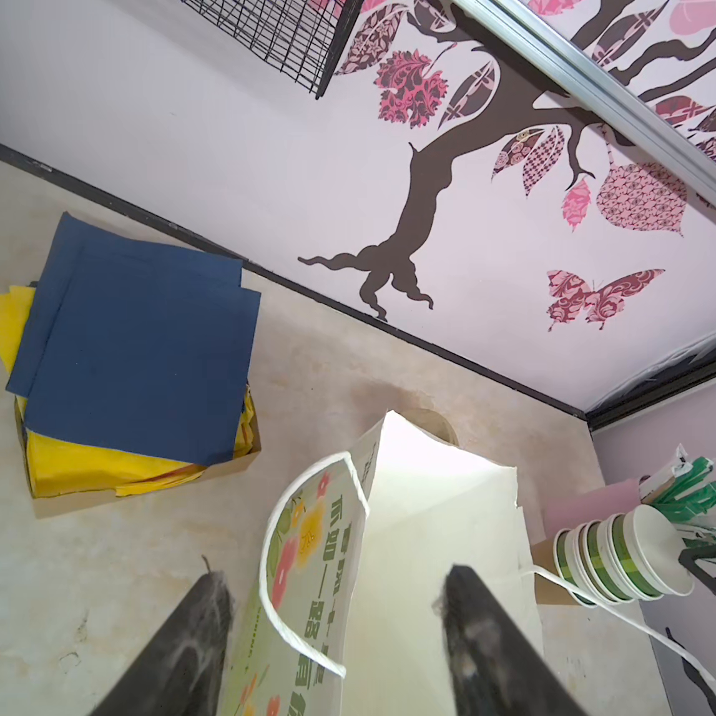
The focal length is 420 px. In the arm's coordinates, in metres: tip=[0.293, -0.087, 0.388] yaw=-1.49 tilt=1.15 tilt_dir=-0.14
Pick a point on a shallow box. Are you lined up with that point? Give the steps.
Shallow box: at (228, 469)
Where the gripper would land if it went straight down: (138, 666)
Gap right in the picture: about 0.047 m
Gap up in the picture: about 0.166 m
Picture right, in the arm's axes = (cos(yaw), sin(yaw)) = (cos(-1.49), sin(-1.49)) = (0.081, -0.997)
Picture up, in the arm's axes = (-sin(yaw), cos(yaw)) = (0.997, 0.081)
Move = gap right * picture right + gap up * picture up = 0.047 * (0.081, -0.997) + 0.166 * (0.997, 0.081) = (0.169, -0.033) m
New position = tip + move = (0.293, -0.087) + (0.169, -0.033) = (0.462, -0.120) m
Distance to move = sqrt(0.169^2 + (-0.033)^2) = 0.172 m
Lined up (within 0.02 m)? 0.172 >= 0.02, so no
